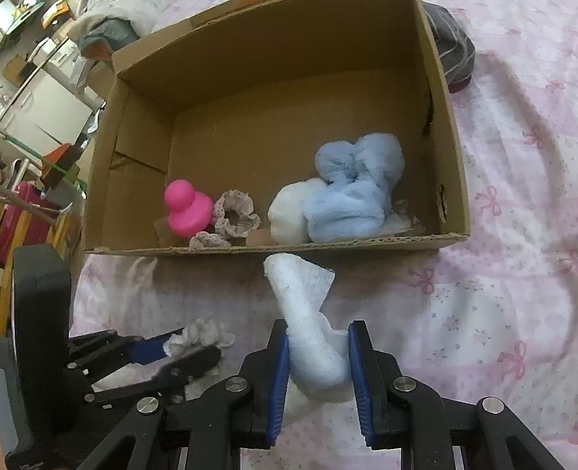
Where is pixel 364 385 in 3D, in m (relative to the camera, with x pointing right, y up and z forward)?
(0.021, -0.044, 0.075)

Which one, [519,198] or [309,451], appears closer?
[309,451]

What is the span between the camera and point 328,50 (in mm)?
224

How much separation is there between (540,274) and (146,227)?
0.362 meters

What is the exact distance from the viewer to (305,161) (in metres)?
0.251

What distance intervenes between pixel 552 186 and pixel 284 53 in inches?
10.37

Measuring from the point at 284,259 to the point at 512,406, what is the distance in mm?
171

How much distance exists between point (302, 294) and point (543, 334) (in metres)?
0.161

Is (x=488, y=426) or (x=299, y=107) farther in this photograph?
(x=299, y=107)

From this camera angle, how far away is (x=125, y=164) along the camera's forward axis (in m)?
0.259

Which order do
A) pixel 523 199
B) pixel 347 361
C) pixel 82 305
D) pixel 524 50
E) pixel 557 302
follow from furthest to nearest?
1. pixel 82 305
2. pixel 524 50
3. pixel 523 199
4. pixel 557 302
5. pixel 347 361

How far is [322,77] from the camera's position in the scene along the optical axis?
25.9 centimetres

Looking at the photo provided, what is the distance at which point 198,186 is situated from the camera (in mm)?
292

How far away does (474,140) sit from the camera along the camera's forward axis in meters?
0.214

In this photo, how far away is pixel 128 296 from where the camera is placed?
0.275 metres

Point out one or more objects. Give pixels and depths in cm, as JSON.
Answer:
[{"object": "dark garment", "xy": [454, 53], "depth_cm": 20.4}, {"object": "toy duck", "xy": [186, 210], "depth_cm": 24.8}, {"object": "scrunchie", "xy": [236, 212], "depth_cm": 26.2}, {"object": "cardboard box", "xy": [447, 127], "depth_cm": 12.9}, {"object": "folded sock", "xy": [309, 321], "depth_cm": 10.9}]

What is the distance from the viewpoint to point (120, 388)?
5.31 inches

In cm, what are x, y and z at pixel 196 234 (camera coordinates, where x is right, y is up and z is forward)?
(-8.1, 0.1, 24.7)
